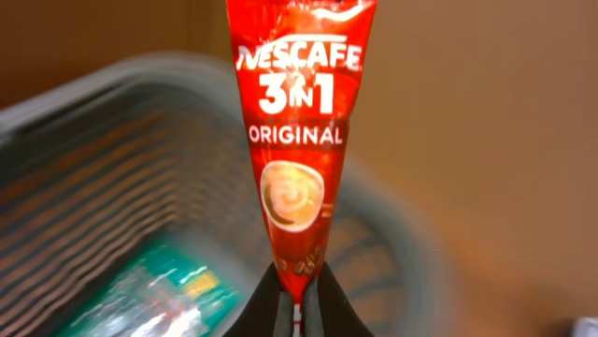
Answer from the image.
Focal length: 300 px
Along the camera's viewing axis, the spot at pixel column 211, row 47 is 55.6 centimeters out.
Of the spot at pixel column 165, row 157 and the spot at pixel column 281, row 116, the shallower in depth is the spot at pixel column 281, row 116.
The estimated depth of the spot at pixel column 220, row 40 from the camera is 55.8 centimeters.
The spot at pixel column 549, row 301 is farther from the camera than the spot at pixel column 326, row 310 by 51.2 centimeters.
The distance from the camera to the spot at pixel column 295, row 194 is 7.1 centimeters.
